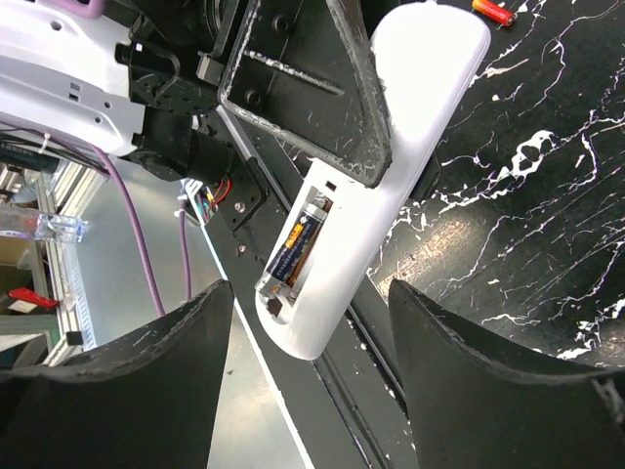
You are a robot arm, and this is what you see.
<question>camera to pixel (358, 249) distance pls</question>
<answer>14.0 centimetres.</answer>
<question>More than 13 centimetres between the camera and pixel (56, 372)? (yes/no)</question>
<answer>No.</answer>
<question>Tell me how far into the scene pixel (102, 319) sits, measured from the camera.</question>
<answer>68.7 centimetres.</answer>
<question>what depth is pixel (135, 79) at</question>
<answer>26.4 centimetres.</answer>
